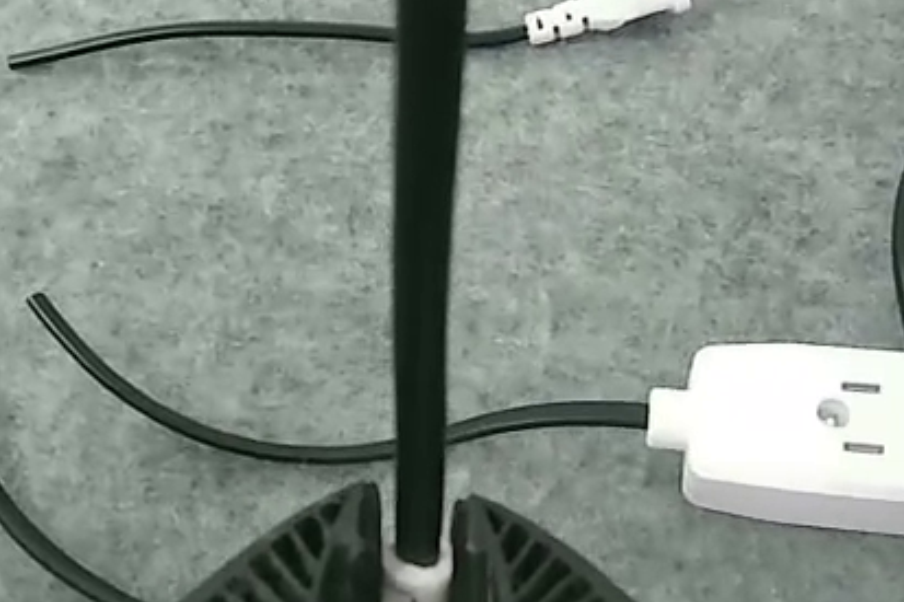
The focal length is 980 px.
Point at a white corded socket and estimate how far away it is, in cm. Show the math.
Location: (852, 438)
Edge pixels: (810, 523), (825, 347)
Span in pixels = sqrt((825 - 810)^2 + (523 - 347)^2) = 177 px
Real span: about 3.3 cm
Depth = focal length * real span / span in pixels = 980 * 3.3 / 177 = 18.3 cm
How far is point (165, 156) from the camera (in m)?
0.232
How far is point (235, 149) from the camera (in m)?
0.234
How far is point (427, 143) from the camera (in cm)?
9.0
